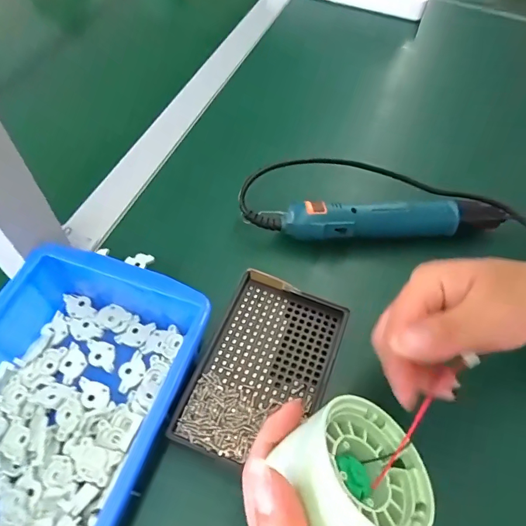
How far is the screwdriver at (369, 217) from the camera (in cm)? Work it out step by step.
Edge pixels: (266, 218), (508, 217)
Actual size across the view ≈ 22.0 cm
Size in the image = sqrt((508 - 266)^2 + (218 - 217)^2) = 242 px
Focal length ≈ 420 px
Distance = focal length * actual size / size in the image = 420 * 22.0 / 242 = 38.2 cm
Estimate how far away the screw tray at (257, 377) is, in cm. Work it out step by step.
Edge pixels: (290, 284), (212, 456)
Actual size across the view ≈ 14.0 cm
Size in the image = sqrt((290 - 212)^2 + (456 - 284)^2) = 189 px
Distance = focal length * actual size / size in the image = 420 * 14.0 / 189 = 31.1 cm
